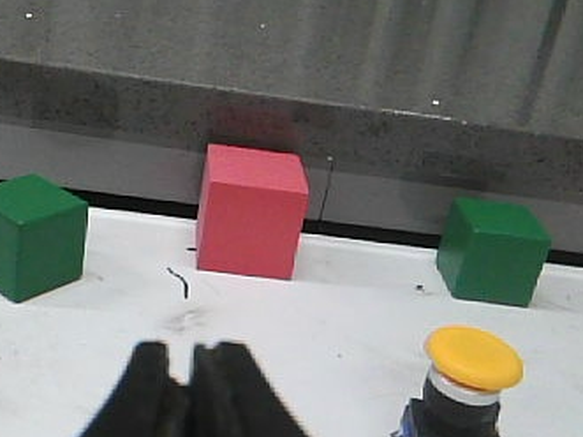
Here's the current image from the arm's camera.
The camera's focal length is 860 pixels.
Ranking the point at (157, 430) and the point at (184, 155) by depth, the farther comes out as the point at (184, 155).
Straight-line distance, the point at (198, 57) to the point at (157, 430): 52.7 cm.
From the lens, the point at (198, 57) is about 60.3 cm away.
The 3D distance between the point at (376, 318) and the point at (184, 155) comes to 16.5 cm.
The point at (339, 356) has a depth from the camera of 46.9 cm.
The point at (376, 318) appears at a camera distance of 51.2 cm.
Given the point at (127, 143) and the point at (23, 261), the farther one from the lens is the point at (127, 143).
